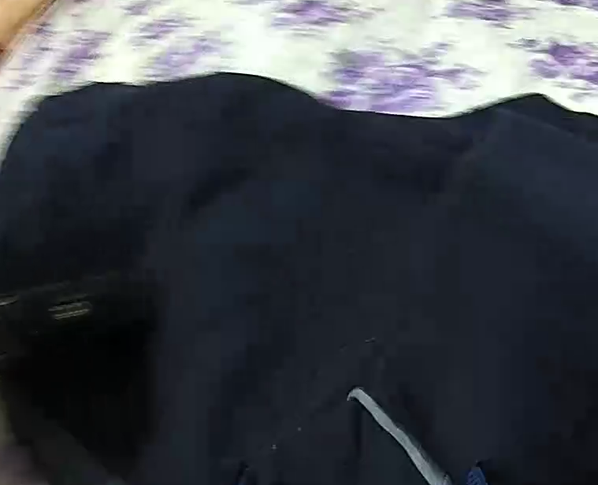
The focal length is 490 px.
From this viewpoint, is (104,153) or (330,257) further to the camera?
(104,153)

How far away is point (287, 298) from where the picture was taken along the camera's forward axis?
15.8cm

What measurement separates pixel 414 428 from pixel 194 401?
0.242ft

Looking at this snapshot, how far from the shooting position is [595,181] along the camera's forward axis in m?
0.133

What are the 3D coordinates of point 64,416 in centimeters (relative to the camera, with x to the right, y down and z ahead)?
(-9.6, 6.4, 16.9)

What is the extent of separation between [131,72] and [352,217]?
244mm

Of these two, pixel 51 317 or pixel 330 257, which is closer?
pixel 51 317

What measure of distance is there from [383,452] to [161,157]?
0.469ft

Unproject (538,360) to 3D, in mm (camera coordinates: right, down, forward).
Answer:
(63, 30, 114)

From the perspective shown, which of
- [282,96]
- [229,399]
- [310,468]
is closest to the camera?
[310,468]

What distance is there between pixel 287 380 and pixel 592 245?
100mm

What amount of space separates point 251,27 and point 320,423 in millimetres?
257

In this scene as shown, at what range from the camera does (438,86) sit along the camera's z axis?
22.4cm

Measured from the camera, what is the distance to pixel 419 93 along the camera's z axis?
0.225 meters

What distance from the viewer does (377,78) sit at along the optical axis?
239 millimetres

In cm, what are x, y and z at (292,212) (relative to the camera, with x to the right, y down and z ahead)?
(-0.2, -1.1, 17.3)

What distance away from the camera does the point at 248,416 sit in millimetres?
141

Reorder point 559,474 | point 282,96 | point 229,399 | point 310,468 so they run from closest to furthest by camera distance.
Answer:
point 559,474, point 310,468, point 229,399, point 282,96

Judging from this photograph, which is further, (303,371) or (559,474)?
(303,371)

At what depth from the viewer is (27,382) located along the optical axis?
18.3cm

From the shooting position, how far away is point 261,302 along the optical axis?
0.522 ft

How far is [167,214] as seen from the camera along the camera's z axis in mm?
184

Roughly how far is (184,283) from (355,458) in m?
0.088
